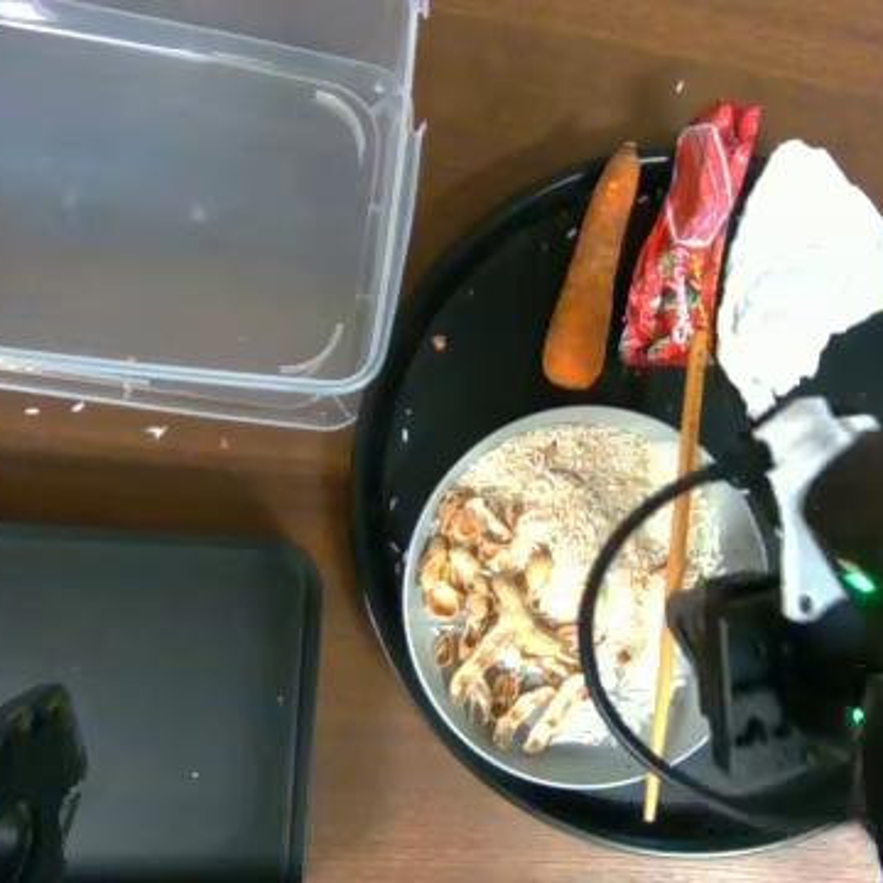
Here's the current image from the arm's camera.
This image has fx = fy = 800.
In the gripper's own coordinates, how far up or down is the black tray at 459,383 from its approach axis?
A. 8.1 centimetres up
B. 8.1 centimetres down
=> B
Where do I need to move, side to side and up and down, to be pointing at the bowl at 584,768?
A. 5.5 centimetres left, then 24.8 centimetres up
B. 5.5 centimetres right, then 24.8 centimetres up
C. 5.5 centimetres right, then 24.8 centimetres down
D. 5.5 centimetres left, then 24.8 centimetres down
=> C
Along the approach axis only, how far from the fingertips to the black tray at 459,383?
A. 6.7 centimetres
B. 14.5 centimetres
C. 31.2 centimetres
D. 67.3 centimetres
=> C
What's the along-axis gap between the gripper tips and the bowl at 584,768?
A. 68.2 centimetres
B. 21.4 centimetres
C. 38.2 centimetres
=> B
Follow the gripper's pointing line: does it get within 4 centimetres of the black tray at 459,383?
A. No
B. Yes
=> A
